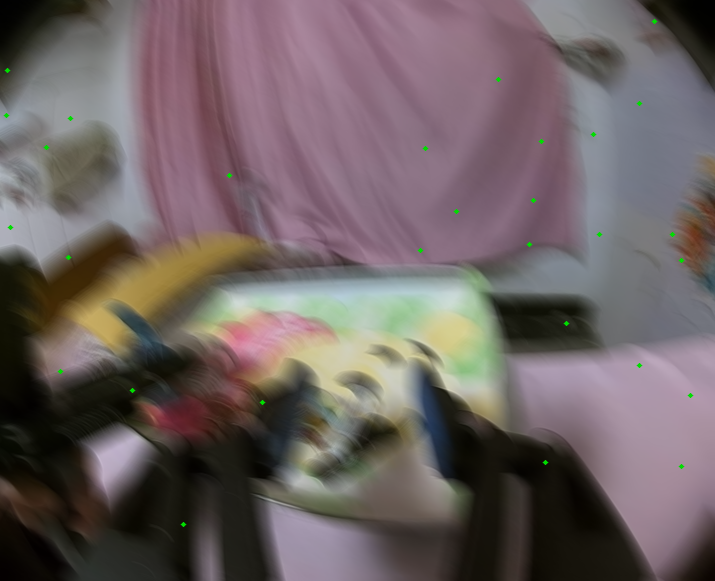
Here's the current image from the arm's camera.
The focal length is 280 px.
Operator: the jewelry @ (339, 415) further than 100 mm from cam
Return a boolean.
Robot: true
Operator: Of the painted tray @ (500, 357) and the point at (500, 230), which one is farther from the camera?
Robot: Looks like the point at (500, 230).
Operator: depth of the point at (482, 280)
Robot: Estimated at 231 mm.
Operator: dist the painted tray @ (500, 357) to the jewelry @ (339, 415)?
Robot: I'd say 115 mm.
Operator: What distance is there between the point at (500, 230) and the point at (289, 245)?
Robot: They're about 883 mm apart.
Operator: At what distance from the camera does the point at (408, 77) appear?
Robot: Approximately 810 mm.
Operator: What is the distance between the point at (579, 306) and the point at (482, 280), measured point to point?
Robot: Roughly 1376 mm in a straight line.
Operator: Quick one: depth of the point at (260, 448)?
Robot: Approximately 70 mm.
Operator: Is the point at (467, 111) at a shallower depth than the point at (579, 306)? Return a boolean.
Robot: true
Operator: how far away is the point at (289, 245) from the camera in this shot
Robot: I'd estimate 1044 mm.
